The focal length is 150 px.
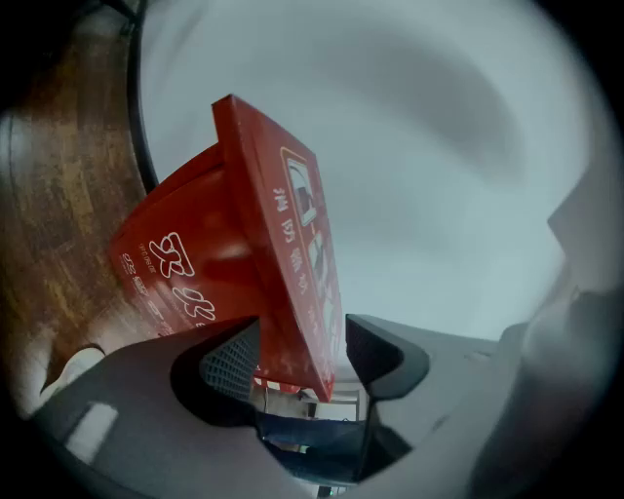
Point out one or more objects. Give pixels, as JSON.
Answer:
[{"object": "lid", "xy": [283, 252]}]

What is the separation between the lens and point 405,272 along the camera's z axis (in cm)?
29.7

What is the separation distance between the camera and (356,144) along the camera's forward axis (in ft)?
0.769

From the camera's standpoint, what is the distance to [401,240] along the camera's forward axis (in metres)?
0.273

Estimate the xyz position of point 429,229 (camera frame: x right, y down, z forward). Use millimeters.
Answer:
(248, -41, 262)

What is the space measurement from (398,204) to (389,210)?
0.86 inches

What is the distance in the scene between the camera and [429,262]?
0.282 m

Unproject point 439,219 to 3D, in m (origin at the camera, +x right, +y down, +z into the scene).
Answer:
(0.272, -0.063, 0.255)

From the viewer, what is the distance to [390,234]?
273 mm

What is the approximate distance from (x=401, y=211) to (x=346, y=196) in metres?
0.112

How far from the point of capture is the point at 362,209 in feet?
0.879

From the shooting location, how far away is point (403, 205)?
0.838 ft

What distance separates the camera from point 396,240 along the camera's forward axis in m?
0.275
